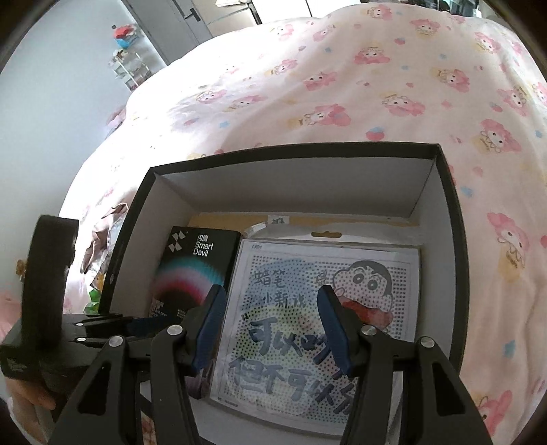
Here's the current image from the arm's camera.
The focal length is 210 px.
How far apart are the white cartoon bead-art pack located at (285,325) and the pink cartoon-print bedsheet located at (342,86) in real space, point to point, in millimetres? Just the number.
426
Does the white cartoon bead-art pack located at (285,325) fall at a range of less than 100 millimeters from the camera? True or false?
False
Checking: how far is the pink cartoon-print bedsheet located at (342,86) from my camera right now, in millimetres? Just the number.
328
Distance of the spot at pixel (239,320) from the lens, in millimetres? Just the number.
179
Report the depth value at the spot at pixel (164,173). Report lengths in millimetres. Just the number.
218
